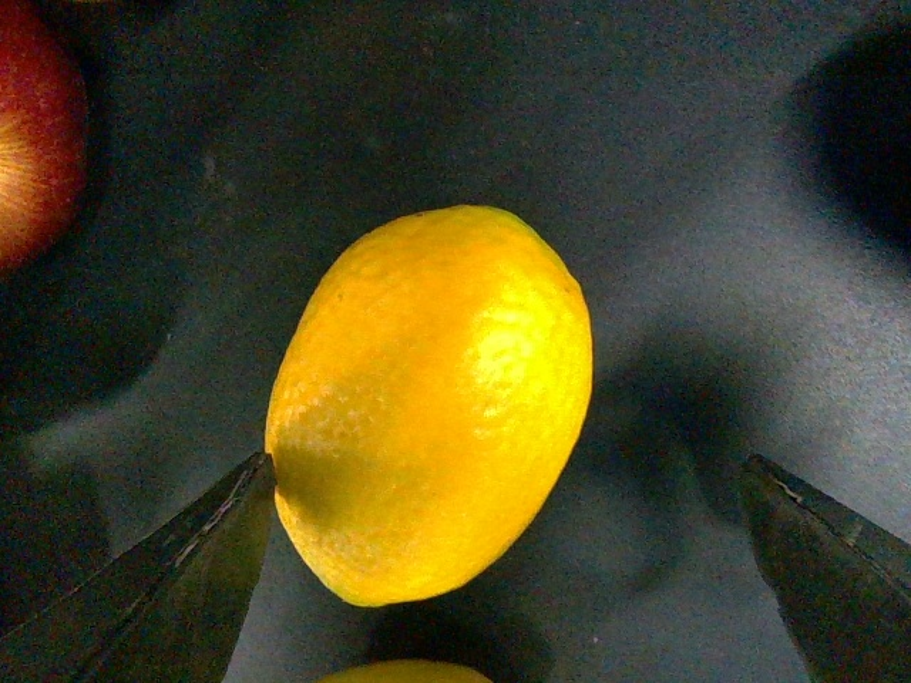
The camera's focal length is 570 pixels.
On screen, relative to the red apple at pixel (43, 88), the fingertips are lower.
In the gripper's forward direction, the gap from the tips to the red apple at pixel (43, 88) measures 6 cm.
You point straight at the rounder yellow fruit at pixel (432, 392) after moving 1 cm to the left and 2 cm up.
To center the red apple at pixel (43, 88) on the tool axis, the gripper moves 10 cm to the left and 6 cm up.
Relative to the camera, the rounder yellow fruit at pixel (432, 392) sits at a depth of 9 cm.
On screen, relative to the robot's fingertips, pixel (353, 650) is lower.
